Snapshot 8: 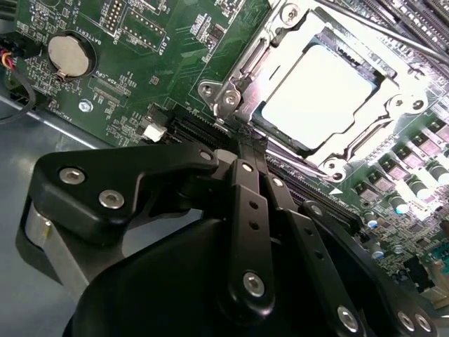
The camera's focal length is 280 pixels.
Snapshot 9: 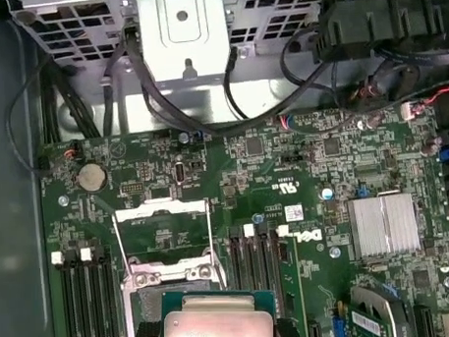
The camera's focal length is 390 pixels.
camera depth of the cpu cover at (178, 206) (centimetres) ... 28.5
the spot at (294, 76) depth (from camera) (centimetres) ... 28.9
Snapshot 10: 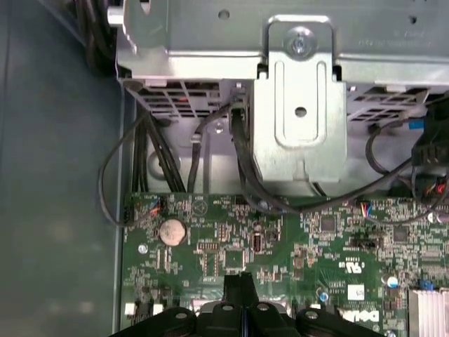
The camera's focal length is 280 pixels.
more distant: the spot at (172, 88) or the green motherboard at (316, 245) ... green motherboard at (316, 245)
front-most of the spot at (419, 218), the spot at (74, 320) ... spot at (74, 320)
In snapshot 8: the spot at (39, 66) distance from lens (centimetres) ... 14.5
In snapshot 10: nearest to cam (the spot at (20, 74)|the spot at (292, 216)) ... spot at (20, 74)
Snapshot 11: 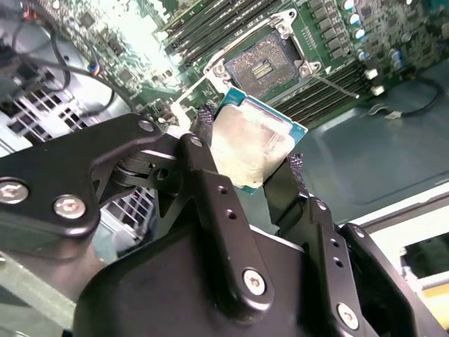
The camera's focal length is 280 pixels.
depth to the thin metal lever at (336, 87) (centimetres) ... 28.7
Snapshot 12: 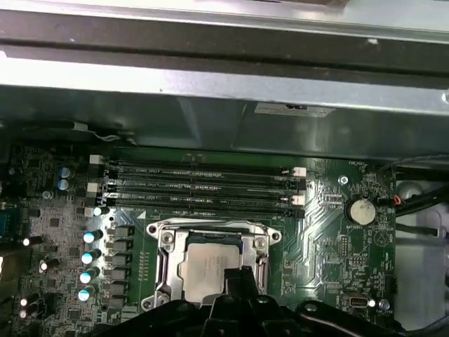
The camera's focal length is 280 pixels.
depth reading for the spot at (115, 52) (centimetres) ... 6.8
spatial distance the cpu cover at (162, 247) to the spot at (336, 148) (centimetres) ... 14.1
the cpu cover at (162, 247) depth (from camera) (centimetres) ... 20.8
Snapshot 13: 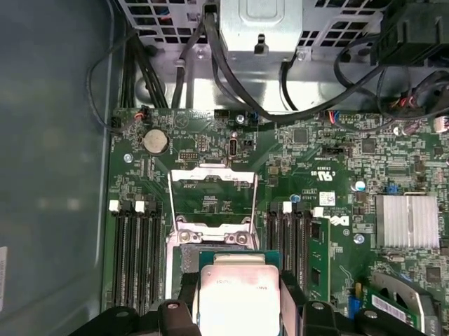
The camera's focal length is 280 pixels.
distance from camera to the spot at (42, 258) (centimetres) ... 15.6
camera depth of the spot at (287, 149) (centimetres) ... 23.7
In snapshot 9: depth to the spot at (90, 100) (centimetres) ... 30.8
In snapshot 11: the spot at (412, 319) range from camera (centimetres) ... 7.9
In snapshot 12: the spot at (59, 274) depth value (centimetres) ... 20.6
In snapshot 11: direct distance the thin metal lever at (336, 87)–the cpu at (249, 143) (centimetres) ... 19.2
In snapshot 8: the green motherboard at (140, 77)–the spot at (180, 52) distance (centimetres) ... 2.5
